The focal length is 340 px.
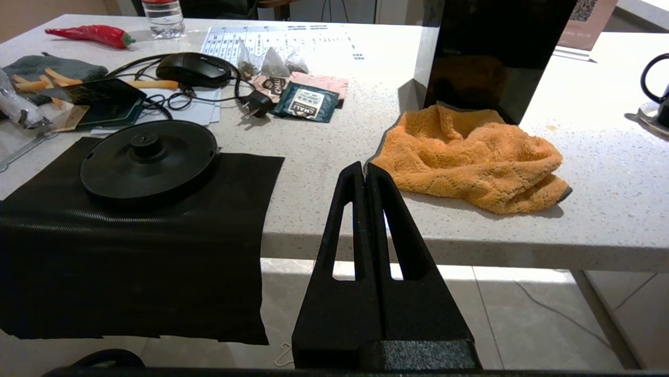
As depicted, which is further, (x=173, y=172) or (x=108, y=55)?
(x=108, y=55)

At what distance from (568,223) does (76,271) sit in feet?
1.52

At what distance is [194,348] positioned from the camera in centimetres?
106.4

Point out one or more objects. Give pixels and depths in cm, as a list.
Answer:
- orange cloth (470, 152): 36.8 cm

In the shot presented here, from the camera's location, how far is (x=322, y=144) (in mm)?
410

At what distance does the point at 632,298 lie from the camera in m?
1.05

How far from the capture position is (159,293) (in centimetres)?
32.7

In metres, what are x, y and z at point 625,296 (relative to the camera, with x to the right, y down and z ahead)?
(0.930, 0.334, 1.079)

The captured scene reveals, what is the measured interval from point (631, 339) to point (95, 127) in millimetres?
1490

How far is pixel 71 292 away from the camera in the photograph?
321 mm

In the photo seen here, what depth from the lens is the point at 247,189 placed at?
342 millimetres

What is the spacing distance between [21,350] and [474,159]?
1.36 meters

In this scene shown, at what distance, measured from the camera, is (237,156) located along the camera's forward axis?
1.254 feet

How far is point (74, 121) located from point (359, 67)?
426 mm

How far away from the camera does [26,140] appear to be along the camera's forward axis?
15.85 inches

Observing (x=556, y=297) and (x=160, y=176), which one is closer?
(x=160, y=176)

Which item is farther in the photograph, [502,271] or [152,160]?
[502,271]

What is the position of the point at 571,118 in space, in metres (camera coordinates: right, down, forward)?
(0.331, -0.102, 0.474)
